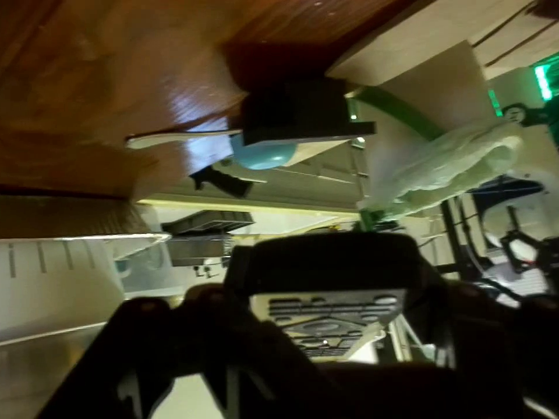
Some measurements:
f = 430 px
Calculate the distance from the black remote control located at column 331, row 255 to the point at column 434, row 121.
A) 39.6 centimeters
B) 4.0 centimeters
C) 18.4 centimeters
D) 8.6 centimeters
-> A
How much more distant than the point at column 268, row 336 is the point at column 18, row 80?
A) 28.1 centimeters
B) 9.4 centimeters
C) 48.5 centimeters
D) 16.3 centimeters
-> D
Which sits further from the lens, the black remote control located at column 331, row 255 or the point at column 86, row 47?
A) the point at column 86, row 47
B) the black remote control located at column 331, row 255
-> A
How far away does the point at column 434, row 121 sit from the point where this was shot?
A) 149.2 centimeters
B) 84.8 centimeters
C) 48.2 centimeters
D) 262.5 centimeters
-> C
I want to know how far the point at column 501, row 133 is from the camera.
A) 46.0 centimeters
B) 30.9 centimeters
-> A
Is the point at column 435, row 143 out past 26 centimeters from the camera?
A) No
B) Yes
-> B
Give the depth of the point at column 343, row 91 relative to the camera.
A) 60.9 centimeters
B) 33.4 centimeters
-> B
